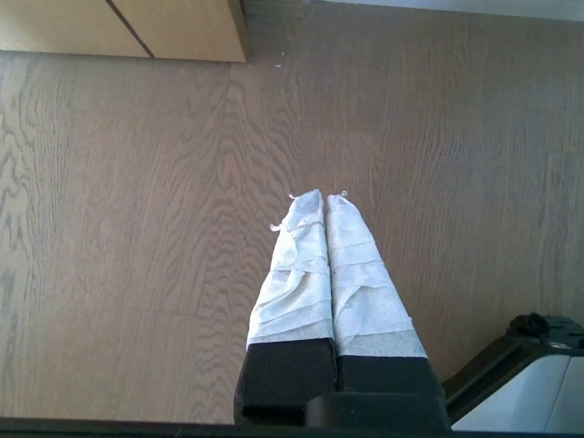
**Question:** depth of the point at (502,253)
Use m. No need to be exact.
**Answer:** Estimated at 0.67 meters.

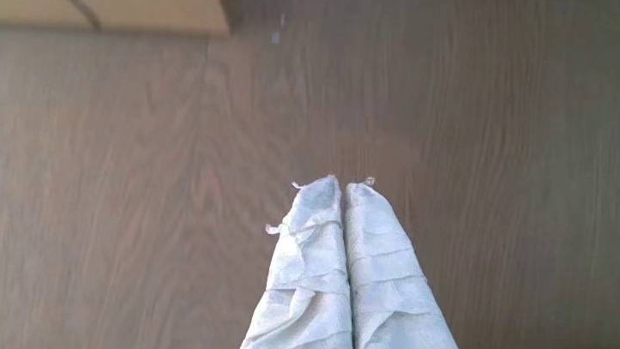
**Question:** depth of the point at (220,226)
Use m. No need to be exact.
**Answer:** Estimated at 0.67 meters.

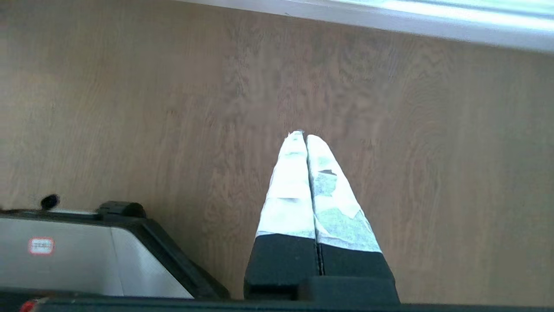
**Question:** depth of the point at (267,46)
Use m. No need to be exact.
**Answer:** Estimated at 0.68 meters.

